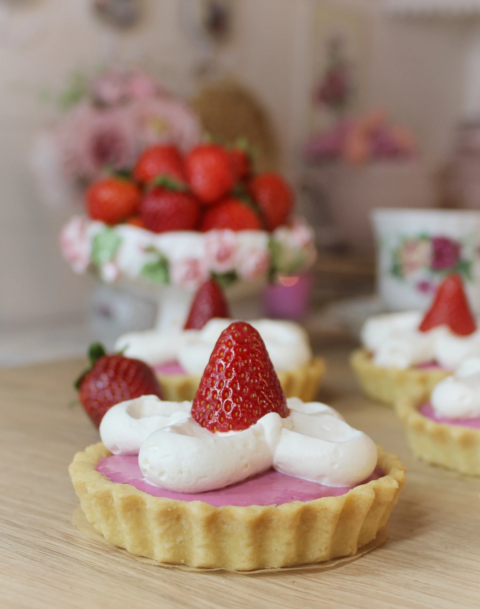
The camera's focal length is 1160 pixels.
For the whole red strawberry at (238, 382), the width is 1.0 inches.
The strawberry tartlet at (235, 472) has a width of 4.0 inches.
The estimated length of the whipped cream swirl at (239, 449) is 3.3 inches.
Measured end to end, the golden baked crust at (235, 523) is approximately 3.6 inches.
